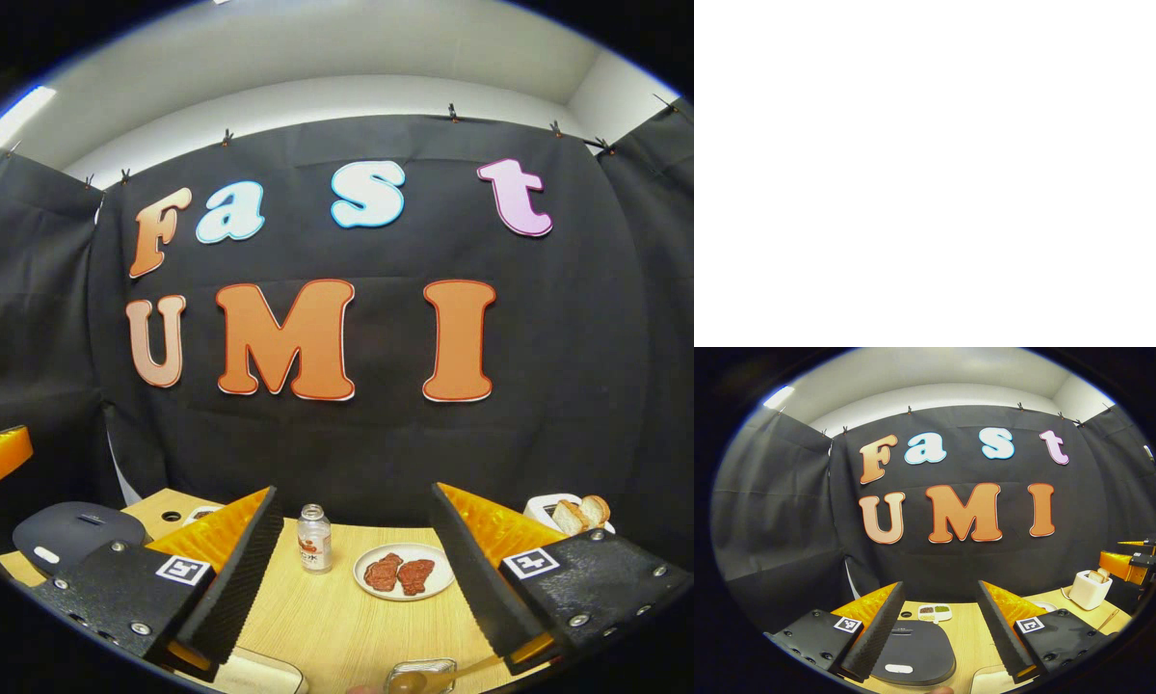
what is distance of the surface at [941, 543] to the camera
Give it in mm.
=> Around 759 mm
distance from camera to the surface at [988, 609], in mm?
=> Around 98 mm
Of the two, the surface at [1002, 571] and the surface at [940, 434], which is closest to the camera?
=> The surface at [1002, 571]
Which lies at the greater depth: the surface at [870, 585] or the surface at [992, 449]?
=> The surface at [870, 585]
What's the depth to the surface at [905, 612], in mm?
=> Around 654 mm
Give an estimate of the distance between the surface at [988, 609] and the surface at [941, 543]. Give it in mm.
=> Around 663 mm
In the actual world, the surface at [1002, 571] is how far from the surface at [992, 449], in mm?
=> Around 721 mm
